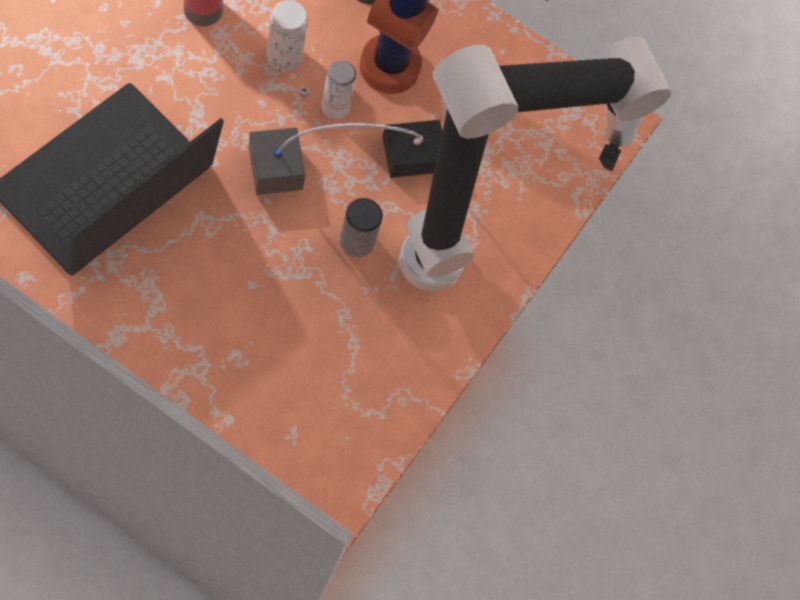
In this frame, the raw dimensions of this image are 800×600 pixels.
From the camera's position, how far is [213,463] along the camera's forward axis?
223.9 cm

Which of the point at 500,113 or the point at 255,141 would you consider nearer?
the point at 500,113

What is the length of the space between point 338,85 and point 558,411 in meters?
1.055

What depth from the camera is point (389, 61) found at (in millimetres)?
2831

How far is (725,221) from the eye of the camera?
12.038ft

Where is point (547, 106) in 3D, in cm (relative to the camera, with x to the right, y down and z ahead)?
(21.8, -28.6, 223.1)

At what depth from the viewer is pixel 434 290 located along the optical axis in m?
2.749

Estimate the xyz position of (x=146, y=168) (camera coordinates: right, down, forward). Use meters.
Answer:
(-0.463, -0.240, 2.756)

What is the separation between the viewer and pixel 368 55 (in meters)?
2.880

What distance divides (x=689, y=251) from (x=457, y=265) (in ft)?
3.629

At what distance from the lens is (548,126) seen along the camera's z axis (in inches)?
114.86

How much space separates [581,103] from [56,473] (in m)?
1.465

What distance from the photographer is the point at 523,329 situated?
3.493 metres

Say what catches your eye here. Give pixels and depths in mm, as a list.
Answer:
- jar (287, 35): 2758 mm
- laptop (102, 175): 2740 mm

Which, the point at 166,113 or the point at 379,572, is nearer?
the point at 166,113

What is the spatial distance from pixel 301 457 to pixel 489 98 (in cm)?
80.6

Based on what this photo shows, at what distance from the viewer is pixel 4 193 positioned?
8.863 ft

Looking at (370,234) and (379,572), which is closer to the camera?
(370,234)
